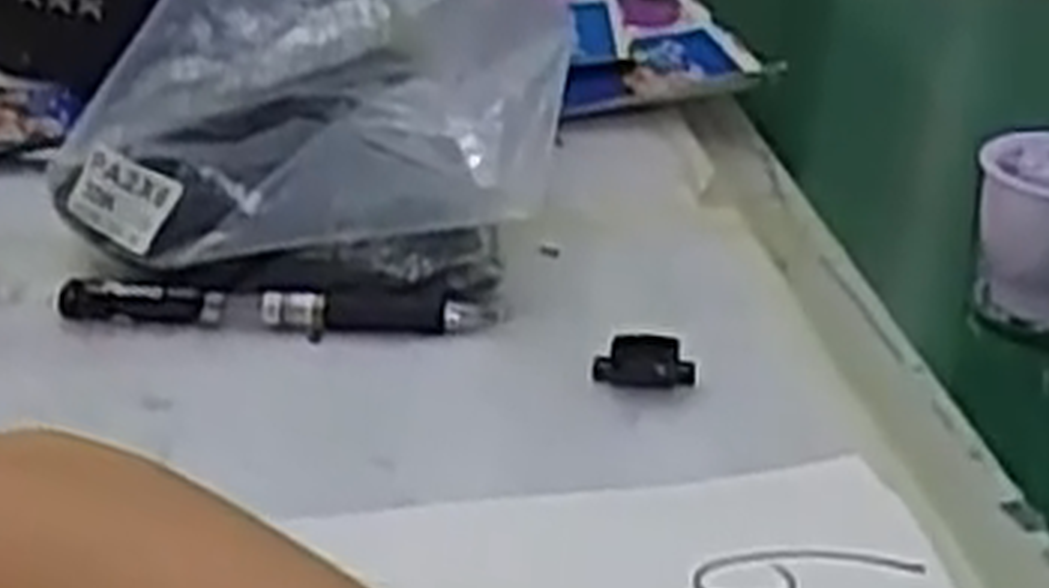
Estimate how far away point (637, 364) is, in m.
0.531
